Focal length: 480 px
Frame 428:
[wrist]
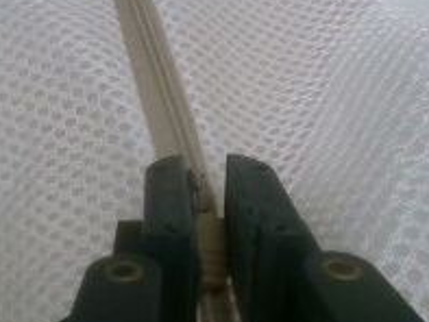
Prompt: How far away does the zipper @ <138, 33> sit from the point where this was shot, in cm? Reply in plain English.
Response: Relative to the camera, the zipper @ <138, 33> sits at a depth of 15.3cm.

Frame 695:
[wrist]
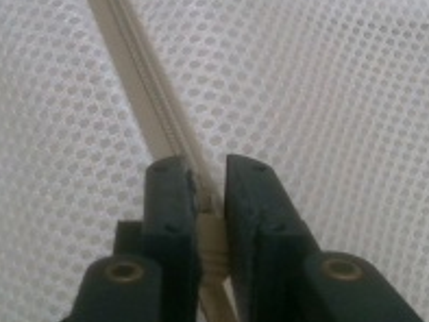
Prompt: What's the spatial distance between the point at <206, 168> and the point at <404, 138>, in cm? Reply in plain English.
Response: The actual distance between the point at <206, 168> and the point at <404, 138> is close to 7.0cm.

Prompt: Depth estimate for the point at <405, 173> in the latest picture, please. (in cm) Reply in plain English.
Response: Relative to the camera, the point at <405, 173> in the latest picture sits at a depth of 13.9cm.

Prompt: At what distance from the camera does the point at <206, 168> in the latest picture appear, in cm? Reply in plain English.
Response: The camera is separated from the point at <206, 168> in the latest picture by 10.6cm.

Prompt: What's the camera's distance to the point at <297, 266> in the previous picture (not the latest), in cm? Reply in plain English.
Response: The estimated depth of the point at <297, 266> in the previous picture (not the latest) from the camera is 7.4cm.

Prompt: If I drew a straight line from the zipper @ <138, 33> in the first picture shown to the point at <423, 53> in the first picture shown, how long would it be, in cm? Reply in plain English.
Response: The straight-line distance between the zipper @ <138, 33> in the first picture shown and the point at <423, 53> in the first picture shown is 8.7cm.

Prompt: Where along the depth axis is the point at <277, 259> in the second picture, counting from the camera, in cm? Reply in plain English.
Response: The camera is separated from the point at <277, 259> in the second picture by 7.5cm.

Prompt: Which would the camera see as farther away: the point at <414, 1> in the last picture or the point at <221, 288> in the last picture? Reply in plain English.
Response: Of the point at <414, 1> in the last picture and the point at <221, 288> in the last picture, the one with the larger depth is the point at <414, 1> in the last picture.

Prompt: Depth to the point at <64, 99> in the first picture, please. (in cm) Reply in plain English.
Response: The picture puts the point at <64, 99> in the first picture at a depth of 12.4cm.

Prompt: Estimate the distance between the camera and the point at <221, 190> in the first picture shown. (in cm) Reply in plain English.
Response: From where the picture was taken, the point at <221, 190> in the first picture shown is about 11.6cm away.

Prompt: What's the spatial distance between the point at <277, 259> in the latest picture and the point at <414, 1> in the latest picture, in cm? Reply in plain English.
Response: The point at <414, 1> in the latest picture lies at a distance from the point at <277, 259> in the latest picture of about 13.2cm.

